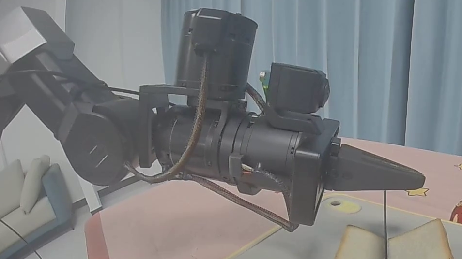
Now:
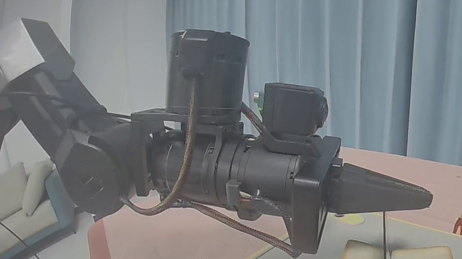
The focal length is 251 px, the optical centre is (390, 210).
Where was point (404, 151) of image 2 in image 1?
[401, 141]
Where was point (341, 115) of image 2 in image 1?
[339, 106]
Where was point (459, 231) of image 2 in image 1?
[456, 219]
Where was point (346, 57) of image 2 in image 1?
[343, 47]
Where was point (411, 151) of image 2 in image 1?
[409, 142]
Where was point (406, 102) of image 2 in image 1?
[404, 92]
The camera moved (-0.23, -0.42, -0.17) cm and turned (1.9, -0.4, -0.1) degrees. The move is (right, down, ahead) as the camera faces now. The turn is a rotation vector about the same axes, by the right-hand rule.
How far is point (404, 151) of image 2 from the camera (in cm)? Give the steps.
In image 1: (401, 141)
Lens distortion: small
With the camera's turn undone = (401, 141) rotated by (-1.9, 0.4, 0.1) degrees = (403, 150)
Parallax in x = 403 − 404 = -1 px, too small to triangulate
Depth by eye ≈ 111.9 cm
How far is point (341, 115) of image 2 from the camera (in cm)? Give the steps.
In image 1: (339, 106)
Lens distortion: too large to triangulate
Depth by eye ≈ 121.6 cm
